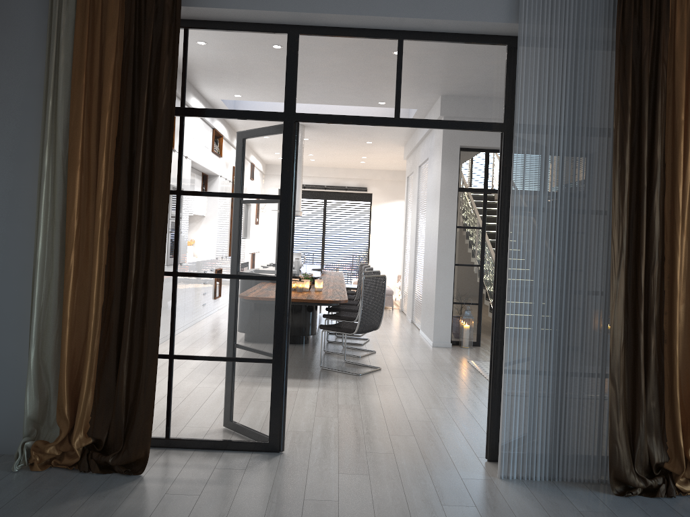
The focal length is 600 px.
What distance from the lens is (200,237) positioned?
12.4ft

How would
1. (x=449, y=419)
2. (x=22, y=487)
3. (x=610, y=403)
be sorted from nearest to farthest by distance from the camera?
(x=22, y=487) < (x=610, y=403) < (x=449, y=419)

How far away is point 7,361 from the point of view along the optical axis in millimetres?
3535

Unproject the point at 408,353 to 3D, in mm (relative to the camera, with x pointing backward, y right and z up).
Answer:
(-7431, 792, -1372)

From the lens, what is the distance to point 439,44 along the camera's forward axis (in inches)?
149

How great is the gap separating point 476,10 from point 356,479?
284 centimetres

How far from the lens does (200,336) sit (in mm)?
3769

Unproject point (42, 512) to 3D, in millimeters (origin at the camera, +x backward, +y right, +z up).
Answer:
(-2837, -1435, -1282)

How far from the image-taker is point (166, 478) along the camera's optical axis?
330 cm

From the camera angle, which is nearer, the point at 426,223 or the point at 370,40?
the point at 370,40

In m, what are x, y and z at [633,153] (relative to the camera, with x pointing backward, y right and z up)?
(-3.47, 1.68, 0.52)

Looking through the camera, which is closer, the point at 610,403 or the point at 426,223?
the point at 610,403

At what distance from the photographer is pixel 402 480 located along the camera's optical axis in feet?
11.2

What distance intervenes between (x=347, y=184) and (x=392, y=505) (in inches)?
534

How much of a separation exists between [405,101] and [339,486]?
233cm

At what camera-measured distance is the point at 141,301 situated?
11.3ft

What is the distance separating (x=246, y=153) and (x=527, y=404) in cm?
229

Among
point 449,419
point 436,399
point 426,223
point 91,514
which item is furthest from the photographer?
point 426,223

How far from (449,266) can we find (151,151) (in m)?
5.24

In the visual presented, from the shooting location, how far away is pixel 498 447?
3784mm

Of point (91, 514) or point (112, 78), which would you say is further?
point (112, 78)

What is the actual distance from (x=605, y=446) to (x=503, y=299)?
1030 millimetres

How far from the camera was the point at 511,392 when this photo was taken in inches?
140
